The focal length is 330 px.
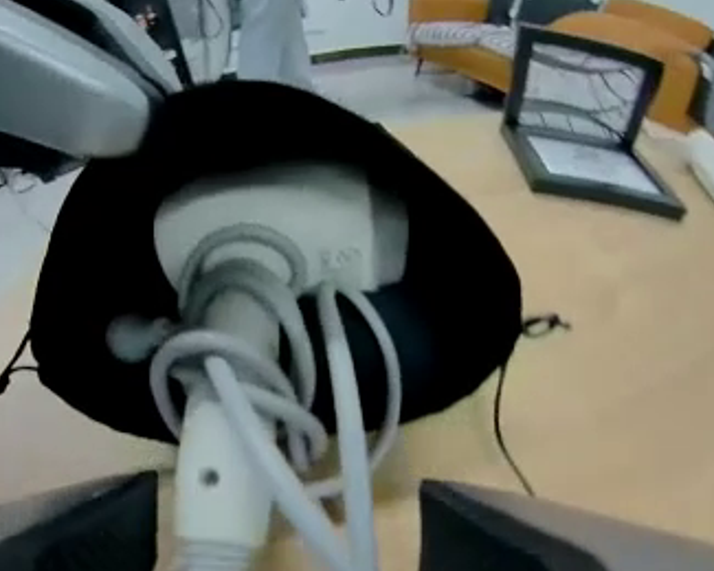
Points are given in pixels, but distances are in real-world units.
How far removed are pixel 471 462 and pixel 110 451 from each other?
0.525 ft

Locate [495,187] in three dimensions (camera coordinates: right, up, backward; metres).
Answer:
(0.109, 0.077, -0.258)

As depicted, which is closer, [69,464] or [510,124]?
[69,464]

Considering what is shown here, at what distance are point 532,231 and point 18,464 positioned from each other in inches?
13.36

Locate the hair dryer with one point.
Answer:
[236, 323]

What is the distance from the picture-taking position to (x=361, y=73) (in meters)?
2.32

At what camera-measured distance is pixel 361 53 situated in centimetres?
259.8

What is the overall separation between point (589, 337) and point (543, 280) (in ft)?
0.14

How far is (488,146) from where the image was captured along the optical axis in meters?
0.31

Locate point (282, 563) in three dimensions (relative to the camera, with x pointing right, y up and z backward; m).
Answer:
(-0.023, -0.100, -0.094)

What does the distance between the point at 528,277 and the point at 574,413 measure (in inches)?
3.21

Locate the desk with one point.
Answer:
[657,420]

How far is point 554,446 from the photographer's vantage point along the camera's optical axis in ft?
0.41

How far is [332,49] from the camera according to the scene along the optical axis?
249.5 cm

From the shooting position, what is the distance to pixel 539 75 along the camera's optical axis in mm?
280

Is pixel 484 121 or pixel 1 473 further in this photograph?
pixel 484 121

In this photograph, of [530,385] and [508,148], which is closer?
[530,385]

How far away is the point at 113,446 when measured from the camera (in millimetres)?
116

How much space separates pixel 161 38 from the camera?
5.634ft

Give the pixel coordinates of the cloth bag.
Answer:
(466, 290)
